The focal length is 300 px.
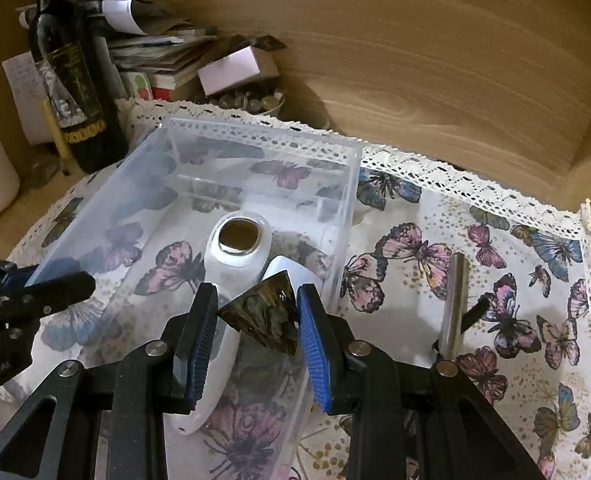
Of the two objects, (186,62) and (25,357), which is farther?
(186,62)

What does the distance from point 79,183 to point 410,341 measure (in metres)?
0.376

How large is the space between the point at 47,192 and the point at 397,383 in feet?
1.327

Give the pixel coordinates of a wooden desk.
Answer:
(478, 62)

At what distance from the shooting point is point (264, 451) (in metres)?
0.140

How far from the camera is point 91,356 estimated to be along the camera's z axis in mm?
159

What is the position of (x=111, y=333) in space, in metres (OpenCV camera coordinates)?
(-0.128, 0.069, 0.173)

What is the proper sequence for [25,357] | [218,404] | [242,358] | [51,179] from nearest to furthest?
[25,357], [218,404], [242,358], [51,179]

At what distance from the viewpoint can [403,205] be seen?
0.274 meters

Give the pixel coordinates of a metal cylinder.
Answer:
(454, 306)

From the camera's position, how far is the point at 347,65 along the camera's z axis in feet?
0.995

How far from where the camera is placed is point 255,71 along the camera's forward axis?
0.271 meters

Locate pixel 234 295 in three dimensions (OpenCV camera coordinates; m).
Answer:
(-0.037, 0.035, 0.179)

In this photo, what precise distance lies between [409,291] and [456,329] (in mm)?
49

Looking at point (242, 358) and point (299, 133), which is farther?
point (299, 133)

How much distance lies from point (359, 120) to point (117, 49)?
31.1 cm

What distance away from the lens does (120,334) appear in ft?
0.569

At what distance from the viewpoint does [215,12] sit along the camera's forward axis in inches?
11.11

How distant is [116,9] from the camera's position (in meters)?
0.188
